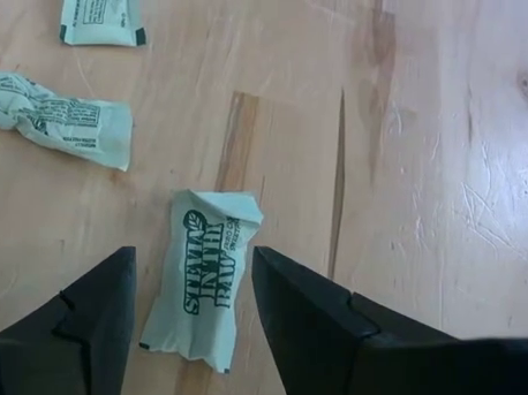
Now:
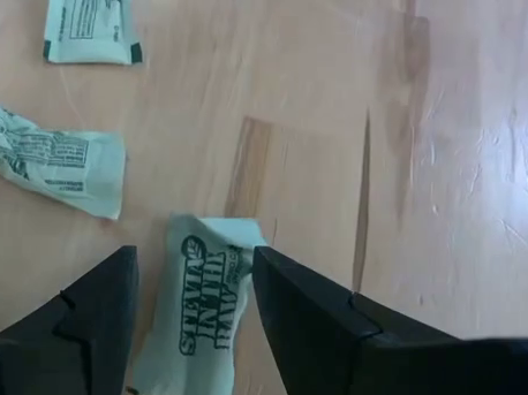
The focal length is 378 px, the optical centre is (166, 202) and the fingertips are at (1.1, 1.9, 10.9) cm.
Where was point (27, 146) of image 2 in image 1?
[46, 110]
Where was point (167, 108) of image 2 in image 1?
[167, 83]
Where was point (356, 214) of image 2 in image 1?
[334, 174]
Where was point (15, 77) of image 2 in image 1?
[35, 56]
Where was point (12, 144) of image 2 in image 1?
[34, 107]
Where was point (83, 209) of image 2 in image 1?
[96, 161]
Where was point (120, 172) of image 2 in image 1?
[128, 133]
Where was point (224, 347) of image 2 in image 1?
[224, 305]
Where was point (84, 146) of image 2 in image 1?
[97, 110]
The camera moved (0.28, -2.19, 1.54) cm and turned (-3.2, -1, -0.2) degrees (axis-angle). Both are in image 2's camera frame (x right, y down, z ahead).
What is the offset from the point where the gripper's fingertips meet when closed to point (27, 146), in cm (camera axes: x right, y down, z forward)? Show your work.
Match in image 1: (46, 110)
Lens distortion: small
Corrected for the turn = (46, 110) rotated by (3.2, 1, 0.2) degrees = (52, 87)
Shift in y = 87 - 146 = -59 px
Pixels from centre = 87 - 202 = -115 px
Depth = (focal length * move down - pixels from centre * move ahead) / shift = (378 * (-2.19) - (-115) * 1.54) / (-59) = (-827.82 - (-177.1)) / (-59) = -650.72 / (-59) = 11.0 cm
Right of the camera = (x - centre x) * depth / focal length = (27 - 166) * 11.0 / 378 = -4.0 cm
Down from the camera = (y - centre y) * depth / focal length = (146 - 202) * 11.0 / 378 = -1.6 cm
From the fingertips = (right, down, depth) - fingertips = (-4.0, -1.6, 11.0) - (1.1, 1.9, 10.9) = (-5.1, -3.5, 0.1) cm
Would the fingertips close on that exact spot? no
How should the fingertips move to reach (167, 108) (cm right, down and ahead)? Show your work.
Match in image 1: (167, 83)
Lens distortion: small
Corrected for the turn = (167, 83) rotated by (3.2, 1, 0.2) degrees = (174, 59)
Shift in y = 59 - 108 = -49 px
Pixels from centre = 59 - 202 = -143 px
Depth = (focal length * move down - pixels from centre * move ahead) / shift = (378 * (-2.19) - (-143) * 1.54) / (-49) = (-827.82 - (-220.22)) / (-49) = -607.6 / (-49) = 12.4 cm
Right of the camera = (x - centre x) * depth / focal length = (167 - 166) * 12.4 / 378 = 0.0 cm
Down from the camera = (y - centre y) * depth / focal length = (108 - 202) * 12.4 / 378 = -3.1 cm
From the fingertips = (right, down, depth) - fingertips = (0.0, -3.1, 12.4) - (1.1, 1.9, 10.9) = (-1.1, -5.0, 1.5) cm
Would the fingertips close on that exact spot? no
